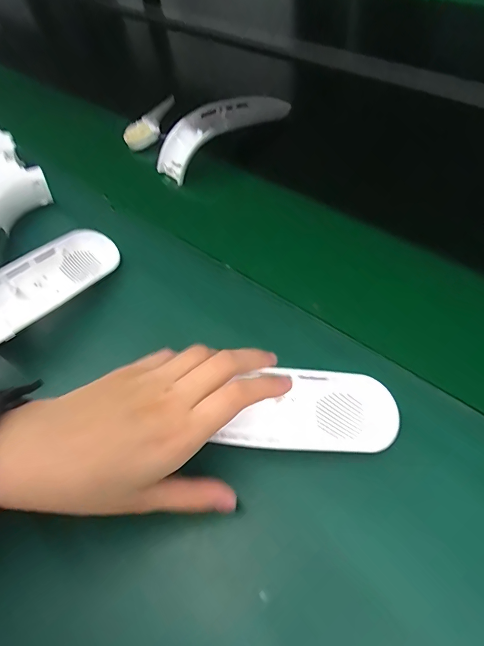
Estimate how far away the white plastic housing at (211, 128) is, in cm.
51.1
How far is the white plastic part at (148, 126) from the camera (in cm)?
54.4
